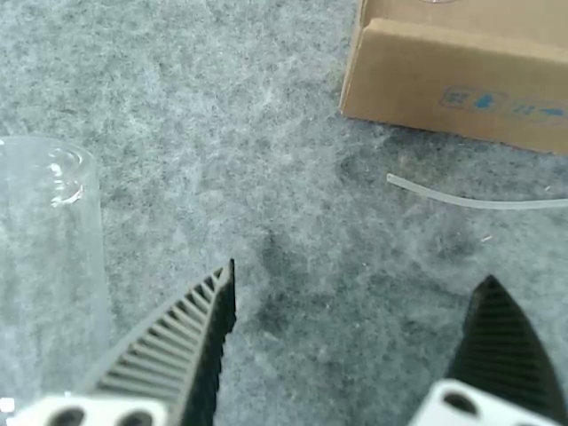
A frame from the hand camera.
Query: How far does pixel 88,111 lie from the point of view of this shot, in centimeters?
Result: Somewhere near 16.3 centimeters.
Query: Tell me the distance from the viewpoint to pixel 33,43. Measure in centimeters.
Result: Around 17.2 centimeters.
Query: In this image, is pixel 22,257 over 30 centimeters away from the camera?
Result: No.
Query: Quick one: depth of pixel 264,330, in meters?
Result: Pixel 264,330 sits about 0.141 meters away.
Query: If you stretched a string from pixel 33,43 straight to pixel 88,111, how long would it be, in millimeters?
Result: Looks like 43 millimeters.
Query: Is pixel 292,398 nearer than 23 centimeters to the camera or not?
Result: Yes.
